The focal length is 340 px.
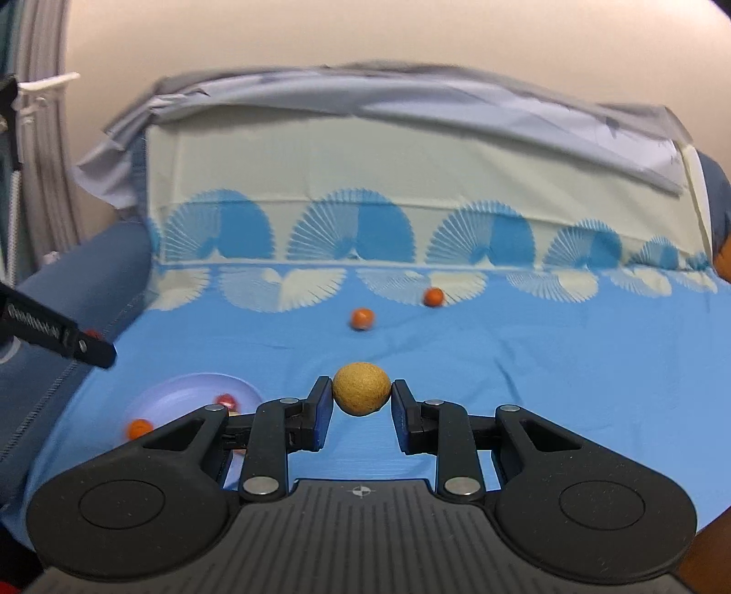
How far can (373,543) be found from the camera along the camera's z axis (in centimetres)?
4.4

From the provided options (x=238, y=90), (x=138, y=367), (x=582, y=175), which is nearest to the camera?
(x=138, y=367)

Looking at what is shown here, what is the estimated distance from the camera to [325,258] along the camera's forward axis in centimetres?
72.7

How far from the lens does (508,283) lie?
680 mm

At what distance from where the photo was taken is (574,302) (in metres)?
0.61

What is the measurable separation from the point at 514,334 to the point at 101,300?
718 millimetres

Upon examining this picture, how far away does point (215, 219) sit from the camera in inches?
26.64

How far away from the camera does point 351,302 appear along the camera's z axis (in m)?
0.63

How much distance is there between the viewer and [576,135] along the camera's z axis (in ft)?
2.07

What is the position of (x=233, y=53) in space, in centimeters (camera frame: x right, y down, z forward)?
(-33.7, -66.0, 66.4)

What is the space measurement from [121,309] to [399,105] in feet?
2.26

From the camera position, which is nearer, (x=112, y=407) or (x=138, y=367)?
(x=112, y=407)

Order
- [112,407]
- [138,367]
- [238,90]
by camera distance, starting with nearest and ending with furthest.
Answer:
[112,407], [138,367], [238,90]

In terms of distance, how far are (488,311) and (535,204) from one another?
32.0 centimetres

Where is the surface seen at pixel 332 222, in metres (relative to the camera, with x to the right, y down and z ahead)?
(-0.063, -0.177, 0.705)

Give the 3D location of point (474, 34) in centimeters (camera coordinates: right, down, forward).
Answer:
(29.1, -71.1, 64.7)

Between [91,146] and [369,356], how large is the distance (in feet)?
3.55

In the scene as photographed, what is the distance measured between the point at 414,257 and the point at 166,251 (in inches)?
22.03

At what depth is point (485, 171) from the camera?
676 mm

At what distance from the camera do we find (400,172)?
0.68 m

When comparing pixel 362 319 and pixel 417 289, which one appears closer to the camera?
pixel 362 319

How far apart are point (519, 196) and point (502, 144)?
0.12 metres
